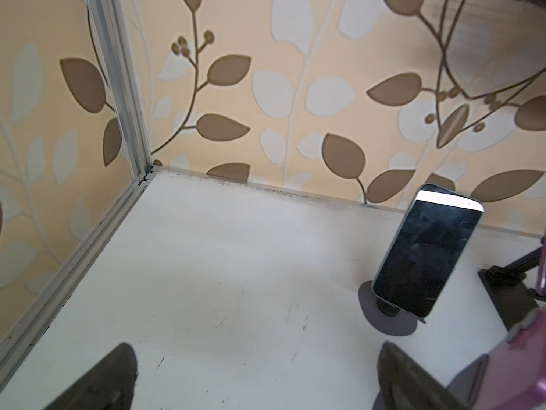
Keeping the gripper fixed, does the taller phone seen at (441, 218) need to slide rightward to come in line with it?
No.
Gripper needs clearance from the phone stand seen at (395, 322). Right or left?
Left.
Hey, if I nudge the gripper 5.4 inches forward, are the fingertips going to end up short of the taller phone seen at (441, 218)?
Yes.
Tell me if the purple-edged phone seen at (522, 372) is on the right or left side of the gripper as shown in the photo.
Right.
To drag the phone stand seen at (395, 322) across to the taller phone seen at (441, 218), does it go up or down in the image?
Up.
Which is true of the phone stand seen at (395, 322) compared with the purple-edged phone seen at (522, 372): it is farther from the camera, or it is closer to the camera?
Farther.
